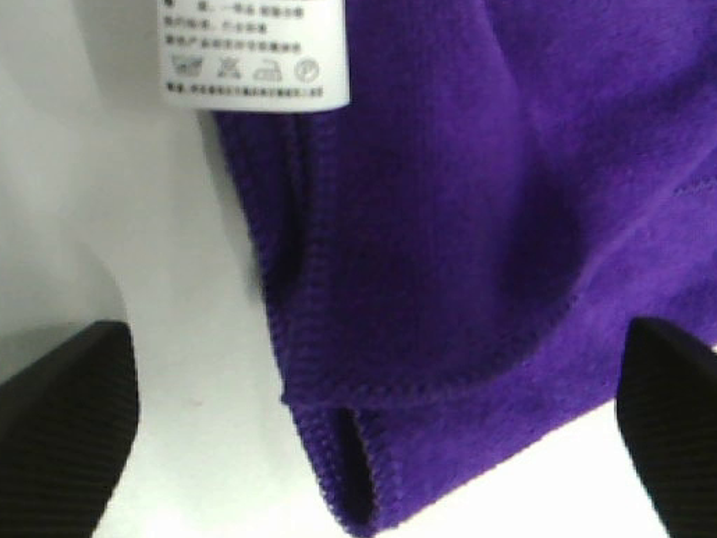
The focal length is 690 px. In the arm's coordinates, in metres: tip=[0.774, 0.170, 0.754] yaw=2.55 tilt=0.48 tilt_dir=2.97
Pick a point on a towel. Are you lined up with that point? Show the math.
Towel: pixel (519, 163)
Where the gripper would land: (365, 358)
Error right in the image: about 0.038 m
Error up in the image: about 0.033 m
Image right, in the arm's axes = (cos(yaw), sin(yaw)) = (cos(2.55), sin(2.55)) = (-0.830, 0.558)
Image up, in the arm's axes = (-sin(yaw), cos(yaw)) = (-0.558, -0.830)
Move = error right * image right + error up * image up = 0.038 * (-0.830, 0.558) + 0.033 * (-0.558, -0.830) = (-0.050, -0.006) m
Goal = tip + move = (0.774, 0.170) + (-0.050, -0.006) = (0.724, 0.164) m
Distance to move = sqrt((-0.050)^2 + (-0.006)^2) = 0.050 m
Lined up (within 0.02 m)? 0.050 >= 0.02, so no
